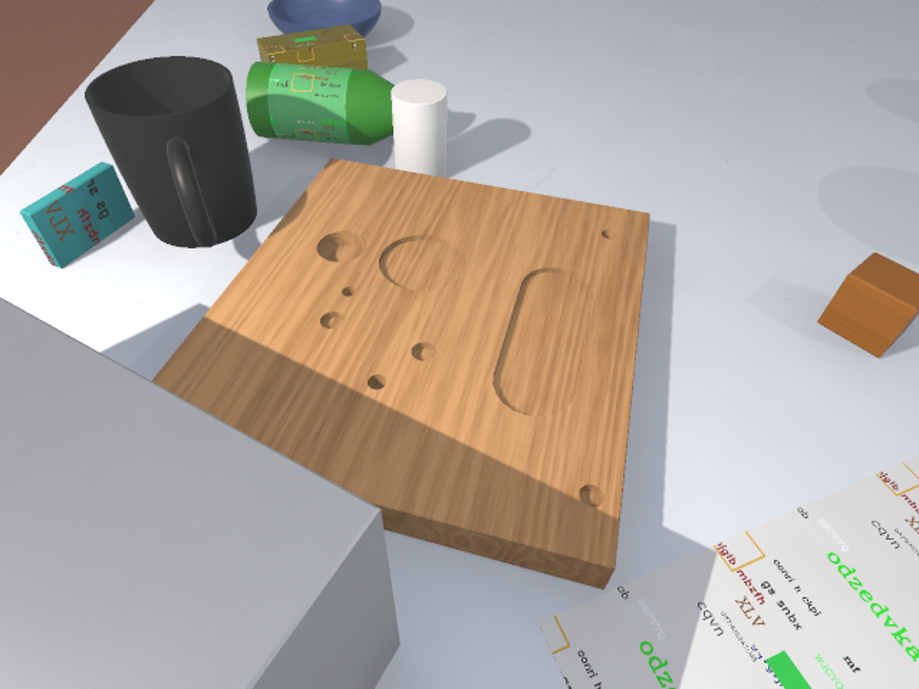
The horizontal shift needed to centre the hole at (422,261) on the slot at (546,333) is 79 millimetres.
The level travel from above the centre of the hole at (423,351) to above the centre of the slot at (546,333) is 58 millimetres.
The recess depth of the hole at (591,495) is 5 millimetres.
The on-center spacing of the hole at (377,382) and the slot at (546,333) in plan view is 82 millimetres.
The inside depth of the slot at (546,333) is 3 millimetres.
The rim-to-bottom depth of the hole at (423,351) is 4 millimetres.
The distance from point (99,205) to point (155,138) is 76 millimetres.
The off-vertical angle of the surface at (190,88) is 1 deg.
